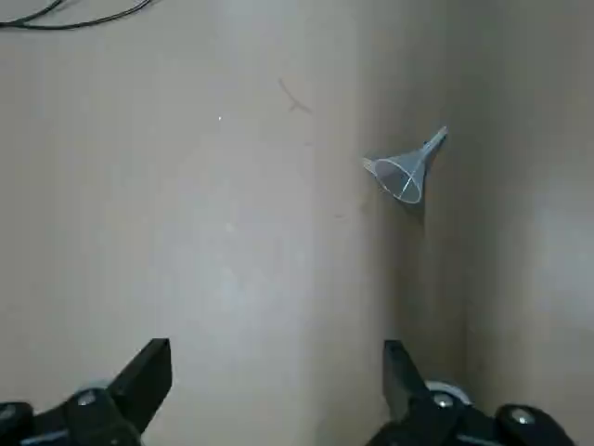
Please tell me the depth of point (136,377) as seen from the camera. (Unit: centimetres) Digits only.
11.2
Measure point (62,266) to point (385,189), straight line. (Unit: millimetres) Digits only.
574
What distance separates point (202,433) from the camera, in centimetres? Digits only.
66.0
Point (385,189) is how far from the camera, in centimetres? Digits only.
58.8
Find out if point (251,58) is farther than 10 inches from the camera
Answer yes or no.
yes
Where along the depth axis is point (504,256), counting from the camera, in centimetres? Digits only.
59.3
